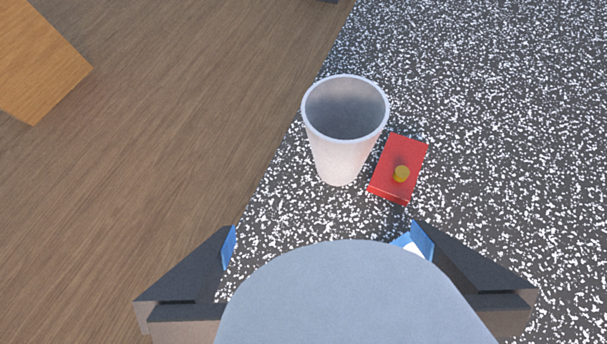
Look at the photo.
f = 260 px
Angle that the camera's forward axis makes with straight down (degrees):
26 degrees
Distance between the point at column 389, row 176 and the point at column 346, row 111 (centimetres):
8 centimetres
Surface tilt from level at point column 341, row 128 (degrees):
84 degrees
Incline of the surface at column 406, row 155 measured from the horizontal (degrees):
0 degrees
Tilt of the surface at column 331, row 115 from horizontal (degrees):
84 degrees
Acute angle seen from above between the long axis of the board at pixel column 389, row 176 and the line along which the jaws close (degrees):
62 degrees
